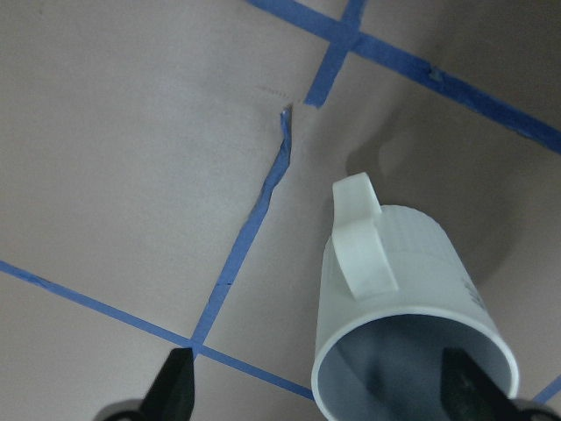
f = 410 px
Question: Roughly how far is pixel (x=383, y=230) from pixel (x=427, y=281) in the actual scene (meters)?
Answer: approx. 0.04 m

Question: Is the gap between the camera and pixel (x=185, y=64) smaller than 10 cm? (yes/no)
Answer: no

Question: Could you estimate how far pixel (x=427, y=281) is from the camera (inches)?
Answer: approx. 6 in

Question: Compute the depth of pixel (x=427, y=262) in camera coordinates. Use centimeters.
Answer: approx. 18 cm

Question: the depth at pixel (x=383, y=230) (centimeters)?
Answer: approx. 20 cm

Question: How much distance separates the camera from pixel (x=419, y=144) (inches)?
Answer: approx. 8 in

